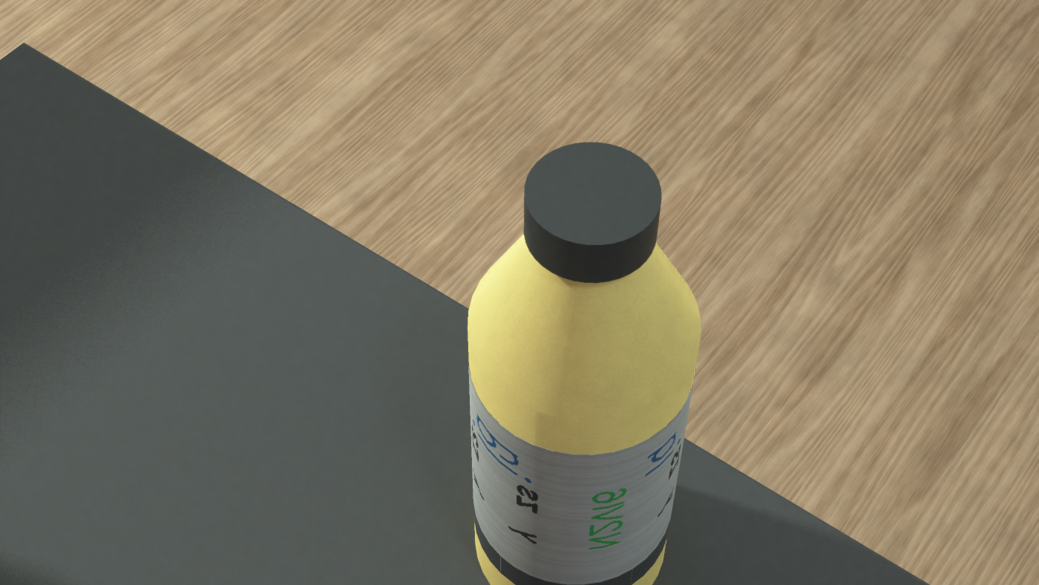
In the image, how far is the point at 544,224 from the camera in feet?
1.074

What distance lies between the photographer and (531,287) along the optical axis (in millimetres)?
345

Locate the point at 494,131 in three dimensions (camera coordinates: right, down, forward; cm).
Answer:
(-3.0, -19.3, 183.8)

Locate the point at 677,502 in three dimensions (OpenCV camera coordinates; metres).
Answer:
(0.048, 0.064, 0.462)

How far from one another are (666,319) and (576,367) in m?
0.024

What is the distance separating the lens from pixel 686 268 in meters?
1.711

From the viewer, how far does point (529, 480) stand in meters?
0.380

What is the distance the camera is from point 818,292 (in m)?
1.690

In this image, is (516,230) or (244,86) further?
(244,86)

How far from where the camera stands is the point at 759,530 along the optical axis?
1.499 feet

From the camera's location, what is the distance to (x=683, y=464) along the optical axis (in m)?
0.471

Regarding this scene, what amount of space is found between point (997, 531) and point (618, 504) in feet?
4.007

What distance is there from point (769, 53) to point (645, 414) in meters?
1.626

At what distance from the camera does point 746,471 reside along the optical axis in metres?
1.550

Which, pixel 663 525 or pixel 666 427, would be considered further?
pixel 663 525

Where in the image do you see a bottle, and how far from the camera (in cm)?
(580, 379), 34.8 cm

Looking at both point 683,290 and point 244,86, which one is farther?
point 244,86

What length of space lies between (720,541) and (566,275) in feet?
0.498
